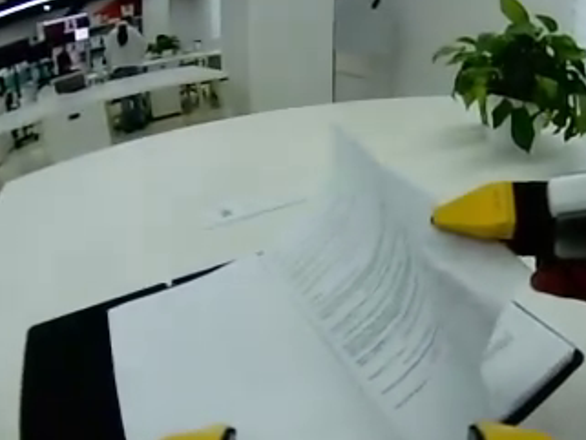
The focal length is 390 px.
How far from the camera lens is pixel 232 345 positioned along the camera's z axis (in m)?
0.323

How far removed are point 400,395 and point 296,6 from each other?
2.964 meters

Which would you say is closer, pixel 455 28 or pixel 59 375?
pixel 59 375

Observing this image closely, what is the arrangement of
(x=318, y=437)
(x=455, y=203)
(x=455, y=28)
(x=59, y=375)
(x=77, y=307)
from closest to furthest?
(x=455, y=203)
(x=318, y=437)
(x=59, y=375)
(x=77, y=307)
(x=455, y=28)

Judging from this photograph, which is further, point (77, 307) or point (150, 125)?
point (150, 125)

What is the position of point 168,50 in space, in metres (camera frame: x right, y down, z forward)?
(-1.905, -2.522, 5.142)

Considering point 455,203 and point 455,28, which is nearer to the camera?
point 455,203

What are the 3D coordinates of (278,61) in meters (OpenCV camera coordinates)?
(-0.142, -1.222, 2.796)

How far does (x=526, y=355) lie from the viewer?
272 mm

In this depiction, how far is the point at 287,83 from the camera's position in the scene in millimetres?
2918

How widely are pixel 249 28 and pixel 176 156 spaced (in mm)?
2133

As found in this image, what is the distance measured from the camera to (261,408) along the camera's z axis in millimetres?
263

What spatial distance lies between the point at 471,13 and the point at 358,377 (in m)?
2.880

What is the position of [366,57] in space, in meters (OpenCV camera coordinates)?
(0.644, -1.556, 3.388)

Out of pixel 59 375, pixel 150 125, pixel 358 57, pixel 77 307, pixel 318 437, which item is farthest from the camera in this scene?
pixel 150 125

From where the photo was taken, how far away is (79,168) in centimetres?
84.2

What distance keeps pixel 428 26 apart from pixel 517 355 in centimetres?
304.7

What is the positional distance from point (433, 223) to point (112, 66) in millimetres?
4675

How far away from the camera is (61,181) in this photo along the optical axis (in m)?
0.772

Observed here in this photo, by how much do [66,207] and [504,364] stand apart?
73.0 cm

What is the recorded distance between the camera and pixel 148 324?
1.172 feet

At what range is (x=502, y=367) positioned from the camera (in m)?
0.266

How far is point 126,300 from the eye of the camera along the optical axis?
39.4 cm
